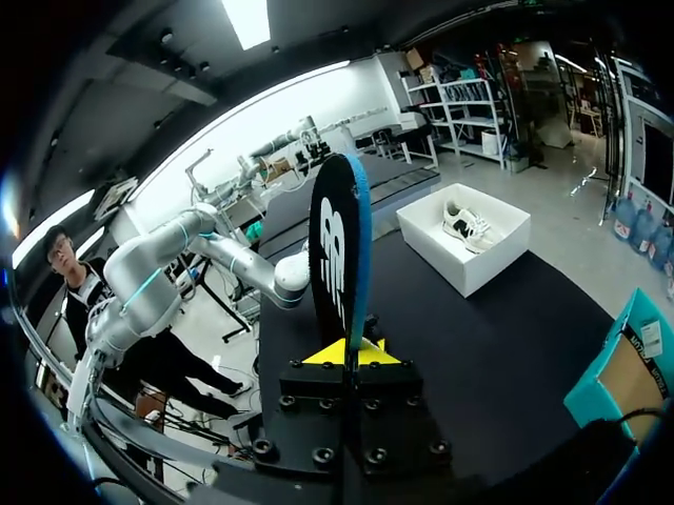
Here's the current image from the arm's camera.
The range from the camera to the point at <245, 227> is 4.50 m.
A string stretched from the point at <518, 130> to the point at <329, 87> would measure 3.66 m.
Between the point at <387, 205> and the point at <412, 88>, the one lying at greater depth is the point at <412, 88>.
Looking through the camera, the point at <376, 126> is about 4.19 m away.
The point at <518, 130> has a depth from the camera of 2.17 m.
